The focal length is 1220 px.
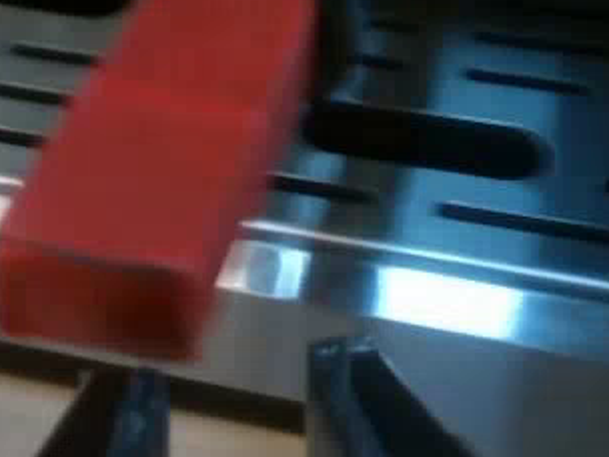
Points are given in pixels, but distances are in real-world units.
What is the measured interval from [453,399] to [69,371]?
3.84 inches

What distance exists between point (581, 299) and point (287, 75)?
0.423 ft

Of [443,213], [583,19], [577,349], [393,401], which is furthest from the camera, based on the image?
[583,19]

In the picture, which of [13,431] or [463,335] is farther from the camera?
[13,431]

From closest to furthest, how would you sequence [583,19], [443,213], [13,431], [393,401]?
[393,401]
[443,213]
[13,431]
[583,19]

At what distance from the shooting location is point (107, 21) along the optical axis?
0.305m

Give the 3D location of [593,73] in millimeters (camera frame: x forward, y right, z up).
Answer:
(294, 68, 37)

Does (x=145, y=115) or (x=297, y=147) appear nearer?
(x=145, y=115)

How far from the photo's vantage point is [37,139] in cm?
27.4

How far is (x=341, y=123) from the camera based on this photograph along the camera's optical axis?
28.4 centimetres

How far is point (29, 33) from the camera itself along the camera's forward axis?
0.985ft

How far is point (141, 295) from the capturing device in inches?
4.57

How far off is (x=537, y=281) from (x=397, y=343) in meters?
0.030

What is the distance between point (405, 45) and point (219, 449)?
10.7cm

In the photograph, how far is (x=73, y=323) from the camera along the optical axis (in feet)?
0.394

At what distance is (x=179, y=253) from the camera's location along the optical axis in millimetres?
114

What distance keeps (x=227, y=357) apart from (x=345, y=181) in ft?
0.150

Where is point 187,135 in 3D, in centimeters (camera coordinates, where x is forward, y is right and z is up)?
(12.5, -1.2, 1.0)

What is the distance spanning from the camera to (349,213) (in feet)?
0.848

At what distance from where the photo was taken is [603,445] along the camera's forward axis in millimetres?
253

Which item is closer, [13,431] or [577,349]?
[577,349]

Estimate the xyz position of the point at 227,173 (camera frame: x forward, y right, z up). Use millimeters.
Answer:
(122, -8, 6)

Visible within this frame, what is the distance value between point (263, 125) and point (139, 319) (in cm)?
2.5
